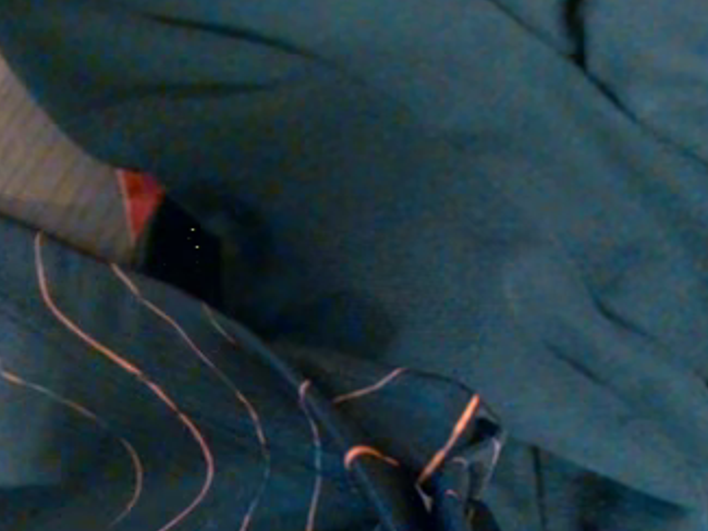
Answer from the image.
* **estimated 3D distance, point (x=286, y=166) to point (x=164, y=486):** 3.0 inches.
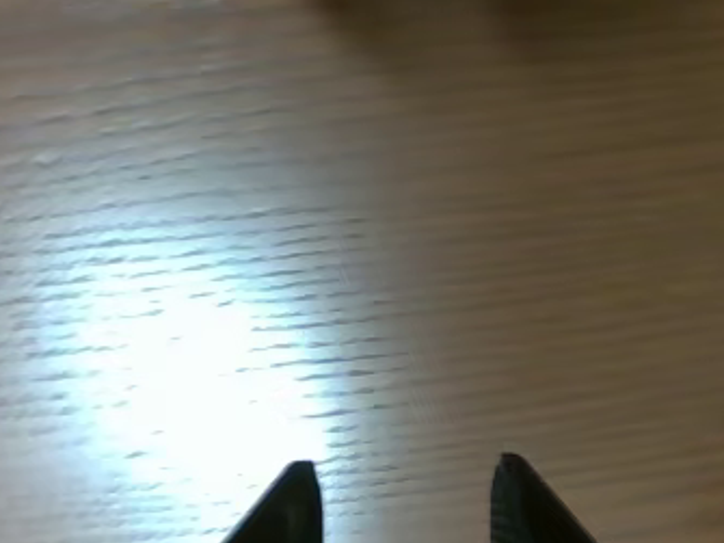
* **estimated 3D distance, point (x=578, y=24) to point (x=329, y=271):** 3.2 inches.
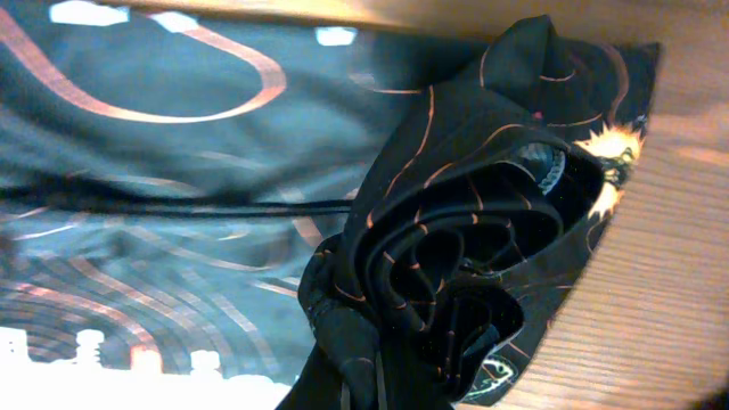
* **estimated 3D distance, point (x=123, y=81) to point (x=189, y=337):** 5.2 inches.
